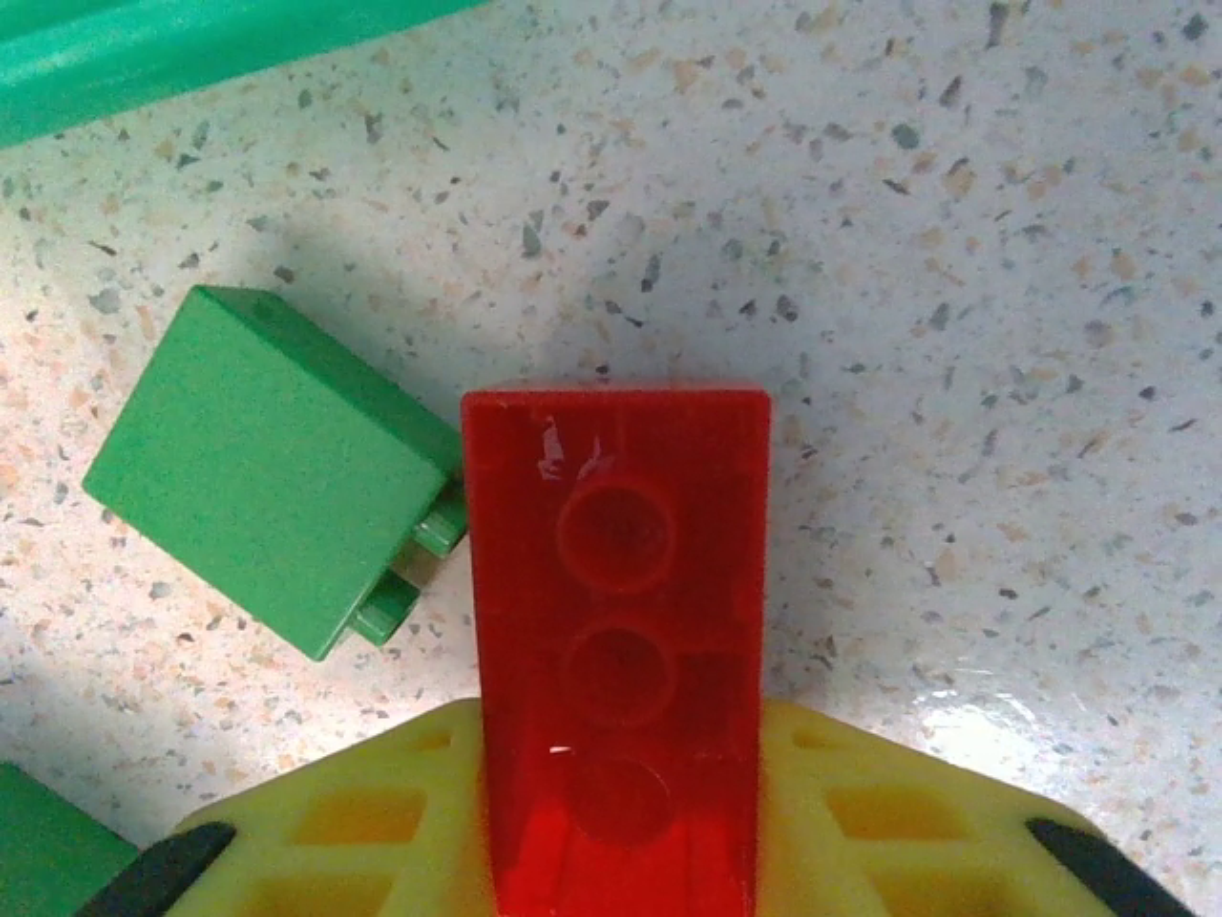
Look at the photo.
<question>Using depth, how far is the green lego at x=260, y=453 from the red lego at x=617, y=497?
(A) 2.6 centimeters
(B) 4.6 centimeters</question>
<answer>(B) 4.6 centimeters</answer>
